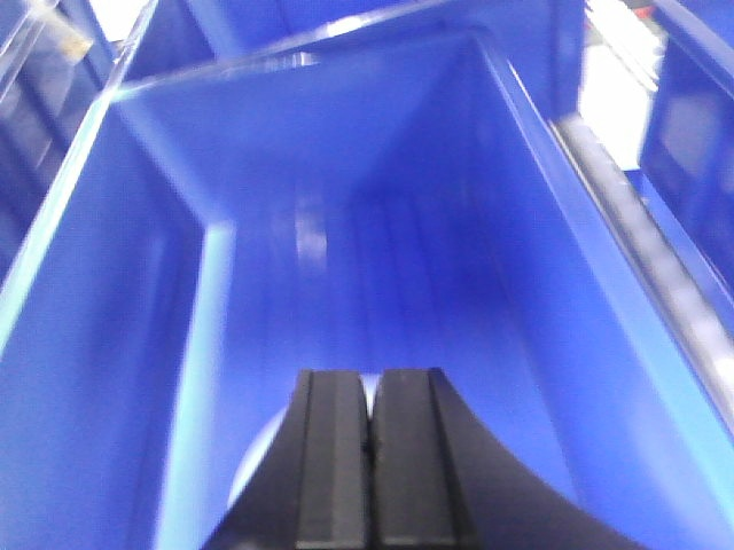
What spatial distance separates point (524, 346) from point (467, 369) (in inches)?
1.86

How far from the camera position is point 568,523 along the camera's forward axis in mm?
66

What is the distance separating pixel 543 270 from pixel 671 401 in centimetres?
15.1

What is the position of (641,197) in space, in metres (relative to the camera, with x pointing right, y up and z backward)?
(0.250, 0.053, -0.518)

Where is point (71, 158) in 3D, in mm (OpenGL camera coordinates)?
(-219, 72, -425)

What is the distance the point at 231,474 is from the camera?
40.5 cm

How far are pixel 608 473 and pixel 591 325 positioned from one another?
0.267 ft

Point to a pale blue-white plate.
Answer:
[254, 461]

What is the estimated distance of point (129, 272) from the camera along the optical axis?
45.9 cm

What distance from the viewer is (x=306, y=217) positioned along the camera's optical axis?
0.587 meters

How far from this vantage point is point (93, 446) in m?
0.368

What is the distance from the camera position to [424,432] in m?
0.091

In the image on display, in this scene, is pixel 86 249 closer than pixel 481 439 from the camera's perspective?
No

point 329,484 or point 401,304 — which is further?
point 401,304

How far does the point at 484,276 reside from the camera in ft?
1.622

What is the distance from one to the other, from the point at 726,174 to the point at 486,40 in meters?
0.215

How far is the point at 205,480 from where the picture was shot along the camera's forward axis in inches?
15.92

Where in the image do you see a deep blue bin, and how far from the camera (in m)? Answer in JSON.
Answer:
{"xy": [344, 229], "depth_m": 0.568}

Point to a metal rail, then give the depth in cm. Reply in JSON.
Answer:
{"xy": [642, 236], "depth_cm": 49.4}

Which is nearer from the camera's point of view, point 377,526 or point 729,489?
point 377,526
